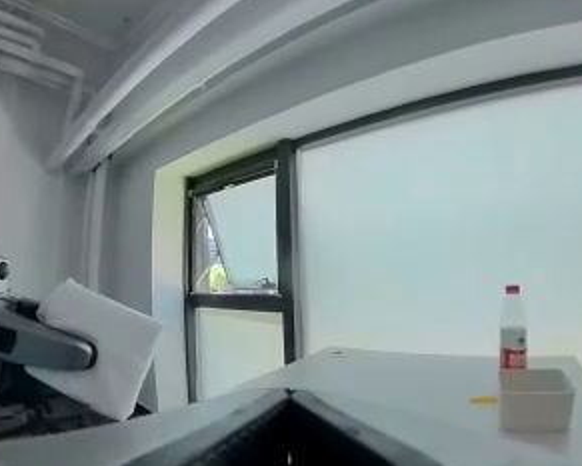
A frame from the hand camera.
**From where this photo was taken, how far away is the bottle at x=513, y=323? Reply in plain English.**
Looking through the camera, the bottle at x=513, y=323 is about 55 centimeters away.

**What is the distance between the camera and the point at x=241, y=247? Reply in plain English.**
The camera is separated from the point at x=241, y=247 by 183 centimeters.

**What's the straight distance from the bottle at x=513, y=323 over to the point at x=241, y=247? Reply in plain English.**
Taking depth into account, the bottle at x=513, y=323 and the point at x=241, y=247 are 150 centimeters apart.

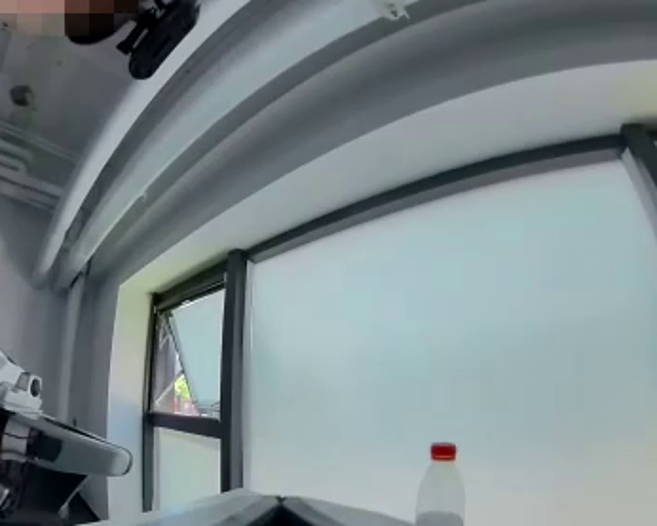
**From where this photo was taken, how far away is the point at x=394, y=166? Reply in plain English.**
Looking through the camera, the point at x=394, y=166 is about 99 centimeters away.

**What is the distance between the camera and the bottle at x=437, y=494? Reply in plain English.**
The camera is separated from the bottle at x=437, y=494 by 26 centimeters.

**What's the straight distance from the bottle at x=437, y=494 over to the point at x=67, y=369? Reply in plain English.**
Taking depth into account, the bottle at x=437, y=494 and the point at x=67, y=369 are 244 centimeters apart.

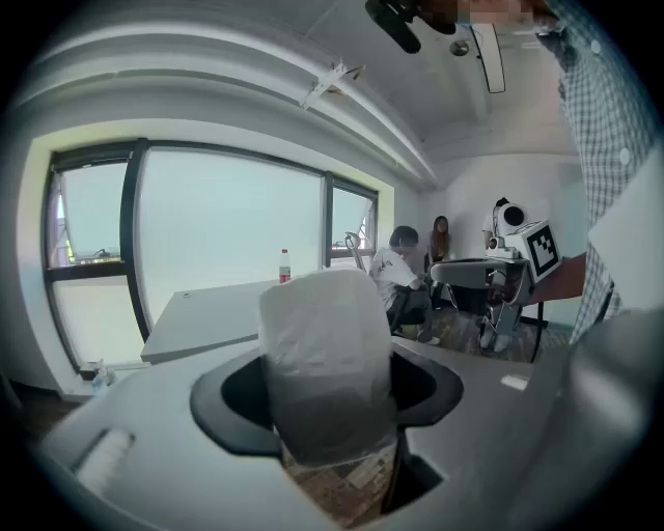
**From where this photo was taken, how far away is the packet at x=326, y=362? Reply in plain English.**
Looking through the camera, the packet at x=326, y=362 is about 7 centimeters away.

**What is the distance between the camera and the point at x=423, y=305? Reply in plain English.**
The camera is separated from the point at x=423, y=305 by 128 centimeters.

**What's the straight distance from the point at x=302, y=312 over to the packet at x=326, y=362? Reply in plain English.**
Taking depth into account, the point at x=302, y=312 and the packet at x=326, y=362 are 3 centimeters apart.

